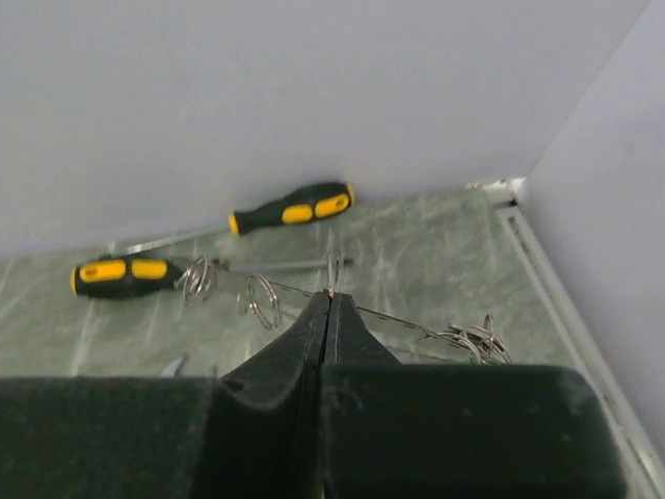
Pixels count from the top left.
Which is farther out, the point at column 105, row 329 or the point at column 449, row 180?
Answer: the point at column 449, row 180
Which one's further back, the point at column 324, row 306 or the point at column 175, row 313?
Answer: the point at column 175, row 313
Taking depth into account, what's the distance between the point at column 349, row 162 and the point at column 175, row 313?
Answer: around 173 mm
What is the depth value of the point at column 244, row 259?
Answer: around 355 mm
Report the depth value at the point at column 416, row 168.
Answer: around 385 mm
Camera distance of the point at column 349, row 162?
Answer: around 355 mm
